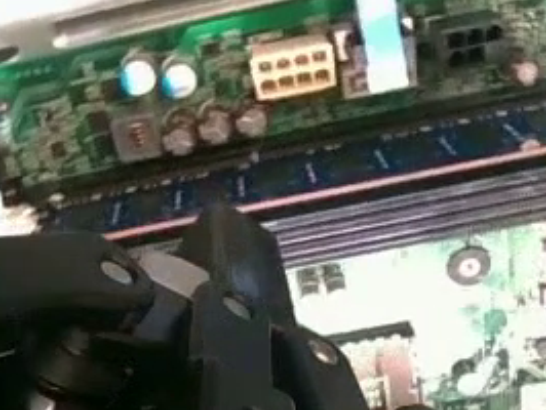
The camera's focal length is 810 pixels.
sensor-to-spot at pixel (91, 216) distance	18.9 cm
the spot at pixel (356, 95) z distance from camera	19.8 cm
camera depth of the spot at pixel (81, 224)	18.5 cm
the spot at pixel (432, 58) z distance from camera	19.8 cm
